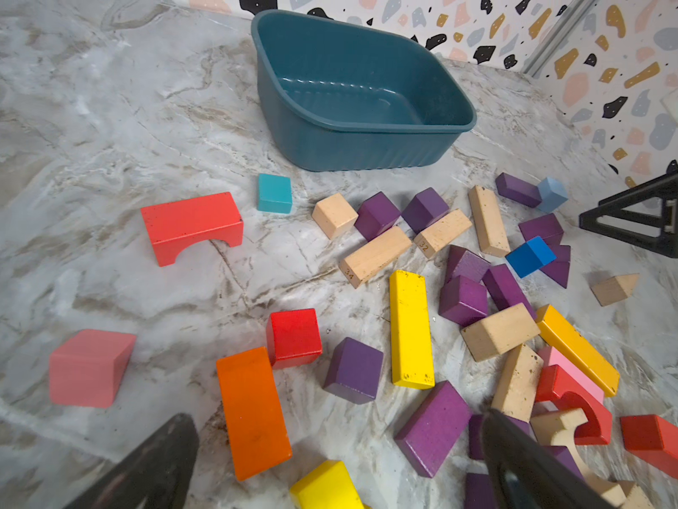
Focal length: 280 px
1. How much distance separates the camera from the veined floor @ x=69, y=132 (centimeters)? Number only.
22.5
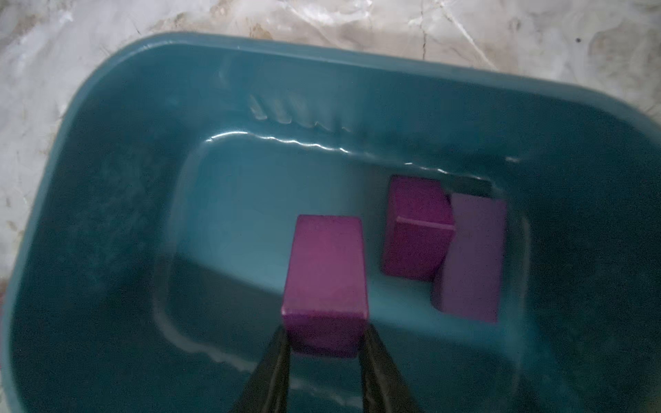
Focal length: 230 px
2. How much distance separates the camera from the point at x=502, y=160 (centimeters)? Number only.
12.3
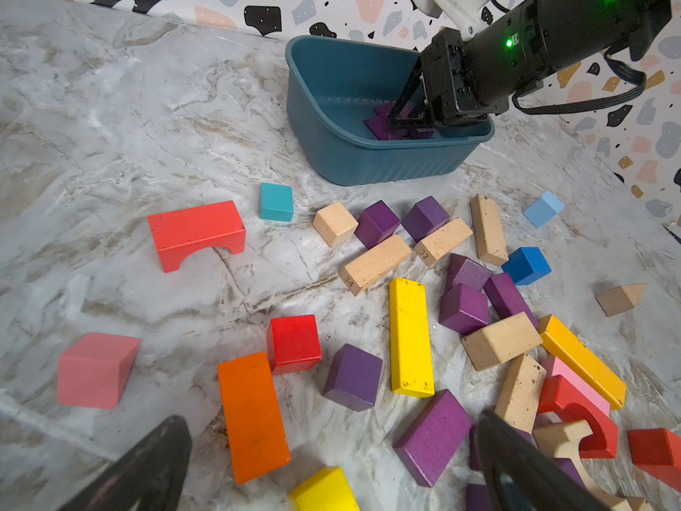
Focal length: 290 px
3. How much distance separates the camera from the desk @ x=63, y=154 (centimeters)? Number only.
22.0
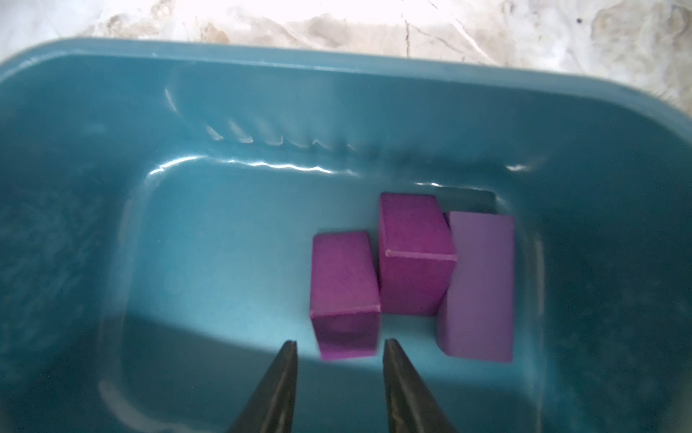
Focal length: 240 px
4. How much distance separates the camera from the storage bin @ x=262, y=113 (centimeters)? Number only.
9.9
